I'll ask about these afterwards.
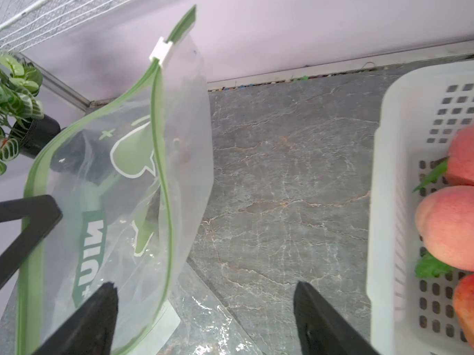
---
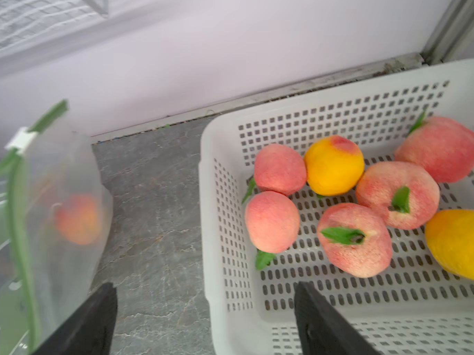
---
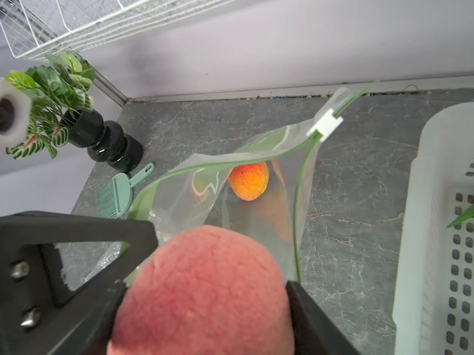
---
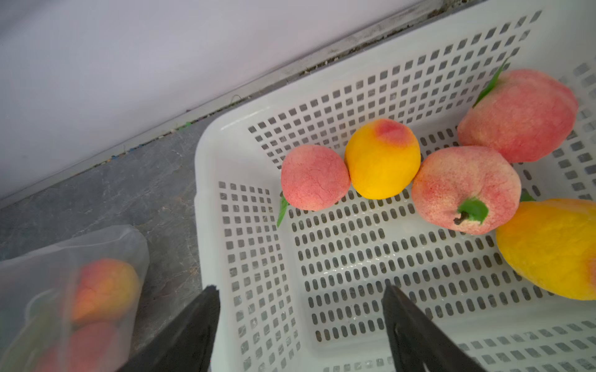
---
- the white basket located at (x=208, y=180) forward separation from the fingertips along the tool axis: 0.101 m.
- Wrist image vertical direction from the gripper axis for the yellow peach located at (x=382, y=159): Up.
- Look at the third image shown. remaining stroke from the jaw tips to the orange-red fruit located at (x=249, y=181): 0.232 m.
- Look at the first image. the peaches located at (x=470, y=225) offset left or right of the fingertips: Right 0.218 m.
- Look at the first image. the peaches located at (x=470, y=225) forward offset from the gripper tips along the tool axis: 0.089 m.
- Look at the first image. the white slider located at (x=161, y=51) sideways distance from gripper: Left 0.024 m.
